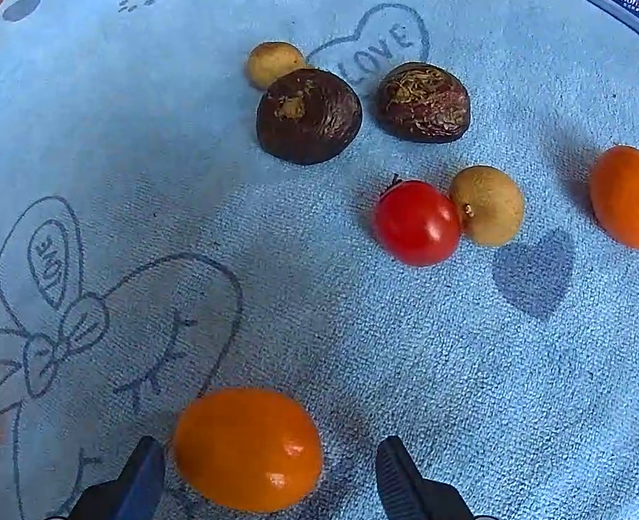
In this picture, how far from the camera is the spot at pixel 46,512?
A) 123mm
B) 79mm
A
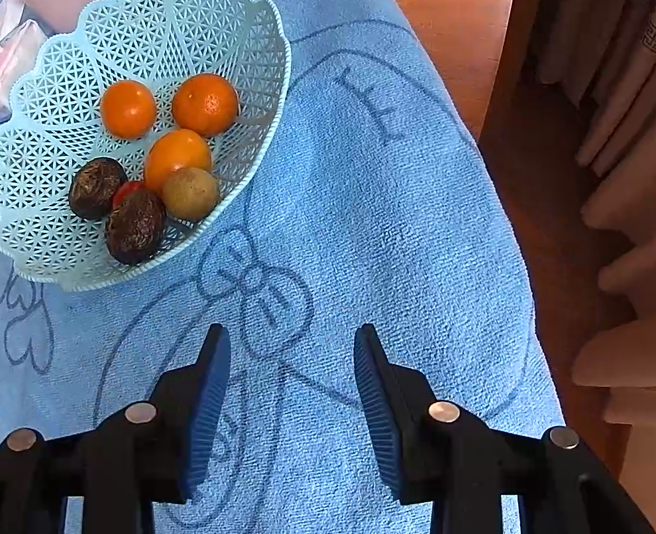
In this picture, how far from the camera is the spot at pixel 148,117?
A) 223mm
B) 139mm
A
